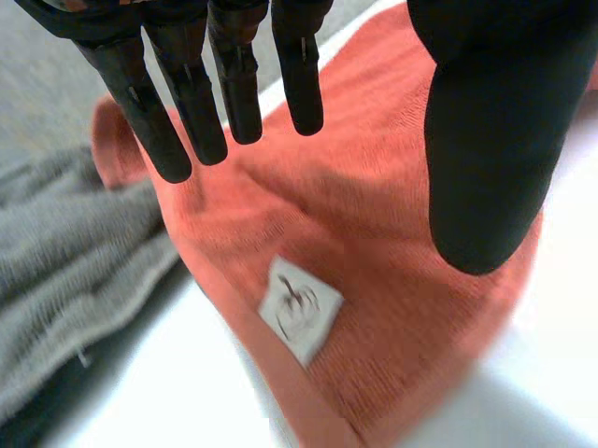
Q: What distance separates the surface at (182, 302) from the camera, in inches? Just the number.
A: 10.0
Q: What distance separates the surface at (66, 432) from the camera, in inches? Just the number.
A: 8.2
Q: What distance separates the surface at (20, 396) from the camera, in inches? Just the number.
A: 7.1
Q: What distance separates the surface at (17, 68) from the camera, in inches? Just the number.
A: 20.2
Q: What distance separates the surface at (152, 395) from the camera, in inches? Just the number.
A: 8.2
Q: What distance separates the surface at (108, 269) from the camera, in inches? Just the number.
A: 9.2
